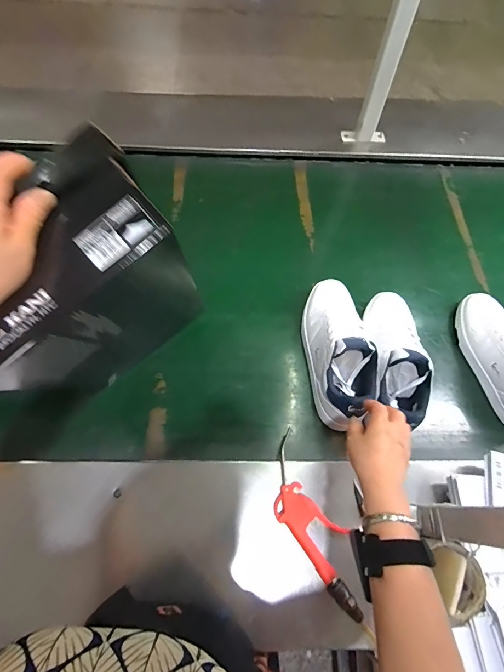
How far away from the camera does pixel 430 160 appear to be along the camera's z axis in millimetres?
908

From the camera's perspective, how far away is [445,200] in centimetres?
85.2

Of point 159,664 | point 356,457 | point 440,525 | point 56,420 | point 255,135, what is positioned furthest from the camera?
point 255,135

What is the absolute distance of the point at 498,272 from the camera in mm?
791

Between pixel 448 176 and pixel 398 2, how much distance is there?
15.51 inches

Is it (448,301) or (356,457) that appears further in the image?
(448,301)

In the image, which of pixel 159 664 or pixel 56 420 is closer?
pixel 159 664

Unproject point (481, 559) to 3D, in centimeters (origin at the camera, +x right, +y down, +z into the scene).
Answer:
(32.6, 31.6, 49.5)

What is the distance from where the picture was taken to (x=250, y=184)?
0.856m

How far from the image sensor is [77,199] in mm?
333

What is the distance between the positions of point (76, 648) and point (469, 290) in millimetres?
825

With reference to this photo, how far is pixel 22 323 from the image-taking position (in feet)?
0.992

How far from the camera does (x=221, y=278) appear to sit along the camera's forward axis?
2.355 feet

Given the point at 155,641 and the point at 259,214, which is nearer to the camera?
the point at 155,641

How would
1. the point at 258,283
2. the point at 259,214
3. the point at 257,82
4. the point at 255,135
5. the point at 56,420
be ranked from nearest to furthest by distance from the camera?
the point at 56,420 → the point at 258,283 → the point at 259,214 → the point at 255,135 → the point at 257,82

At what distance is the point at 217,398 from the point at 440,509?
0.376 m

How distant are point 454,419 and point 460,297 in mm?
260

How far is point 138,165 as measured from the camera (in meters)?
0.846

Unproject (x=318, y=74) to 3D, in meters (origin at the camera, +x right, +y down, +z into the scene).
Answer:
(0.446, -1.750, 2.344)

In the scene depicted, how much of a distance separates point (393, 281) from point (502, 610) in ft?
1.874

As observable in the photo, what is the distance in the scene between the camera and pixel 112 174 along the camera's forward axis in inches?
13.14

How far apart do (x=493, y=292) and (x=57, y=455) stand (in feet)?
2.995

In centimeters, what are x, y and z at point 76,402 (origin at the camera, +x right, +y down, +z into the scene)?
(-31.1, 11.8, 62.2)
